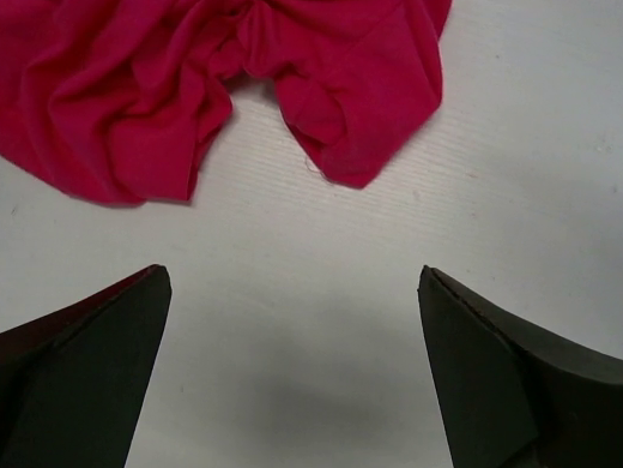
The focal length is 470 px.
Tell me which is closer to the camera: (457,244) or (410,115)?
(410,115)

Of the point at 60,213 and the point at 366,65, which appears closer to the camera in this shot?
the point at 366,65

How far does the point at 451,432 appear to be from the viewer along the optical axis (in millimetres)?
119

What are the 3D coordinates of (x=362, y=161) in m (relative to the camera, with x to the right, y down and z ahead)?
(0.027, -0.038, 0.246)

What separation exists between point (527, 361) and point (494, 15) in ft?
0.781

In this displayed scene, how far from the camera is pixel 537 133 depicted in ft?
0.839

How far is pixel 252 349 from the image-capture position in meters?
0.268

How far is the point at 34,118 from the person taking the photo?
251 mm

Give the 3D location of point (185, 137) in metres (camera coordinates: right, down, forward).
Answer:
(-0.068, -0.052, 0.253)

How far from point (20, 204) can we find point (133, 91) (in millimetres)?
100

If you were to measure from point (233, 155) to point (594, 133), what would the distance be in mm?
201

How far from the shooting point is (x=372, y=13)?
0.748 feet

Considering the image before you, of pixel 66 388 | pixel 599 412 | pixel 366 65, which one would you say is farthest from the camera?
pixel 366 65

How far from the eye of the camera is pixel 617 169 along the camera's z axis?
253mm

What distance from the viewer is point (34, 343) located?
0.085 meters

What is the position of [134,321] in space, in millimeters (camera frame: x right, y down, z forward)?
(-46, 23, 123)

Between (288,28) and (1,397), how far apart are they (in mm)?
211

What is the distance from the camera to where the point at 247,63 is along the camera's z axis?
237 millimetres

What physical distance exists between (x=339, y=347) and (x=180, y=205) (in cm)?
12.2

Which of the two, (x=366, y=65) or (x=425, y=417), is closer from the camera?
(x=366, y=65)

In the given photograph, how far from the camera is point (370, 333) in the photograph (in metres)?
0.263

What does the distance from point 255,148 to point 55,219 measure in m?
0.127

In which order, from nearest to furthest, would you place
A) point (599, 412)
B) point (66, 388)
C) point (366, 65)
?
1. point (599, 412)
2. point (66, 388)
3. point (366, 65)
